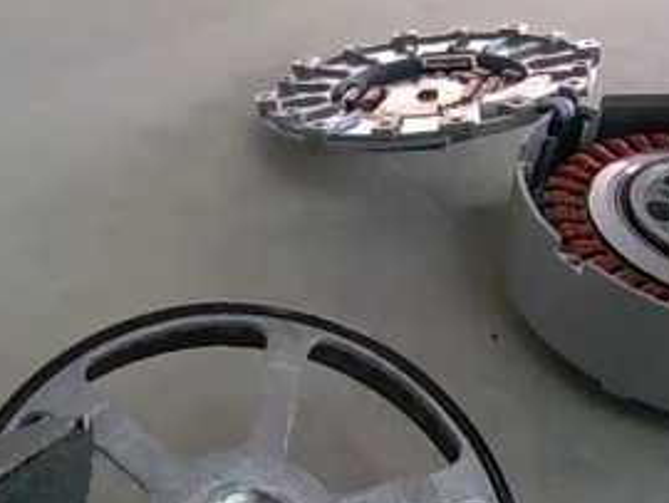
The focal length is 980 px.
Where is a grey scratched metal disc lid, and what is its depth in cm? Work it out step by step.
Pixel: (415, 87)
Opposite edges: (259, 104), (594, 75)
Size in the image = sqrt((594 - 259)**2 + (104 - 75)**2) = 336 px
True size ~ 8.2 cm
Distance from the camera = focal length * true size / size in the image = 980 * 8.2 / 336 = 23.9 cm
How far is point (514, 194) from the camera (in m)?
0.203
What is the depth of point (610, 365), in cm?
18.4
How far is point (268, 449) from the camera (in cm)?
13.7
